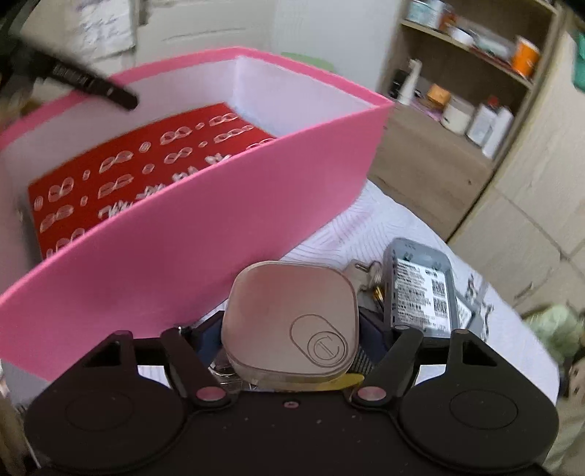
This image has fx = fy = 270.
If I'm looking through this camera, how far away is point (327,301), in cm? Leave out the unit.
13.9
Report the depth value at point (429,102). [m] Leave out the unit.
0.823
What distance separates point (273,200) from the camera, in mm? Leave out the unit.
155
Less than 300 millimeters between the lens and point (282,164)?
yes
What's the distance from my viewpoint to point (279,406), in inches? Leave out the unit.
2.1
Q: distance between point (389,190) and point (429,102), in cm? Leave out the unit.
40.1
